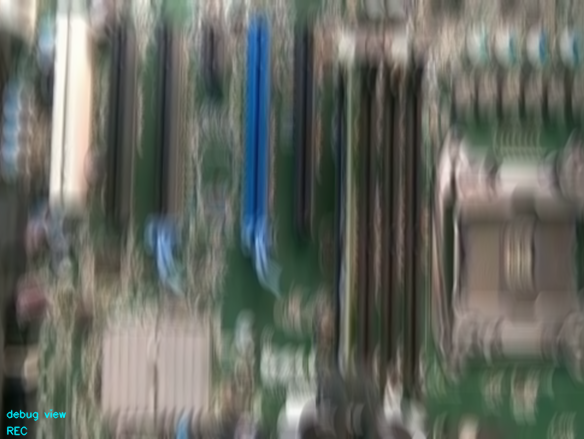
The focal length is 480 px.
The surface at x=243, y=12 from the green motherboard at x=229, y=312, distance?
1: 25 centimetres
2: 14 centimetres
2
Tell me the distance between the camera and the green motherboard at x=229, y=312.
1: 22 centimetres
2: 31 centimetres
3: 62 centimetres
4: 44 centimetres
1
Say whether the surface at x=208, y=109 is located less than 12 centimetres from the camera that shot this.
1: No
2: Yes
1
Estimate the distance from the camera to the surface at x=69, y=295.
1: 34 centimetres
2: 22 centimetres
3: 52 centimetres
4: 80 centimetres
2
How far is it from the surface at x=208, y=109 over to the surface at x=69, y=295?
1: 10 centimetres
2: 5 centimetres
1
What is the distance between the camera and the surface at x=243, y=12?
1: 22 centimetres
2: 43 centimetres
1
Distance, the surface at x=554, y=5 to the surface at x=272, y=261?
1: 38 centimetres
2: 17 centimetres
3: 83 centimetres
2
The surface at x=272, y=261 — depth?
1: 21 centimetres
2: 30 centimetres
1
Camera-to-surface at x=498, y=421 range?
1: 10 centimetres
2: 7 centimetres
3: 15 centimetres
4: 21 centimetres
4
